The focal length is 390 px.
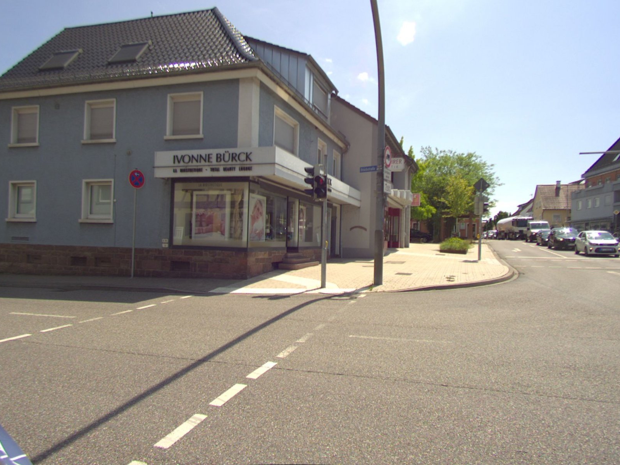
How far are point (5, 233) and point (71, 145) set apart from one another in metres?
4.23

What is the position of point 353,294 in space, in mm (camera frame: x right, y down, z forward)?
(1059, 1498, 9641)

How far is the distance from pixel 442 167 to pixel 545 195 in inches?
1702

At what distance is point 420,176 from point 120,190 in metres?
30.5

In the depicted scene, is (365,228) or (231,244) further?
(365,228)

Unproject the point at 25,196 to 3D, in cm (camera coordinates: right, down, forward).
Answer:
(-1064, -131, 1400)

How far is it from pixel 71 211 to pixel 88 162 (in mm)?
1786

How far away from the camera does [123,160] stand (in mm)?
12817

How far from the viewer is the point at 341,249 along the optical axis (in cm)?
2092

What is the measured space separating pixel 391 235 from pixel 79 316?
60.7ft

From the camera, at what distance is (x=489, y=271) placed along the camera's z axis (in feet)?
47.8

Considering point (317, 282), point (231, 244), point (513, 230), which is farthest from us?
point (513, 230)

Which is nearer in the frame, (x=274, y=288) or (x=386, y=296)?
(x=386, y=296)

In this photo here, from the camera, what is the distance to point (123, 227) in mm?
12751

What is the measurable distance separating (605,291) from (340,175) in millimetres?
13054

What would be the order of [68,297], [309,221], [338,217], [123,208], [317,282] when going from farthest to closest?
1. [338,217]
2. [309,221]
3. [123,208]
4. [317,282]
5. [68,297]

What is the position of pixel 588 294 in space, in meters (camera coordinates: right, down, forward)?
(6.64, 1.45, 9.54)

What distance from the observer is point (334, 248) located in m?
20.7

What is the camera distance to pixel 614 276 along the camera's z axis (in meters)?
13.9

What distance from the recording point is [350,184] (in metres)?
20.9

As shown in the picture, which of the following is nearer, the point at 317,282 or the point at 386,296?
the point at 386,296

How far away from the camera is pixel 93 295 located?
383 inches

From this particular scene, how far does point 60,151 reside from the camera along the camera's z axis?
1345cm
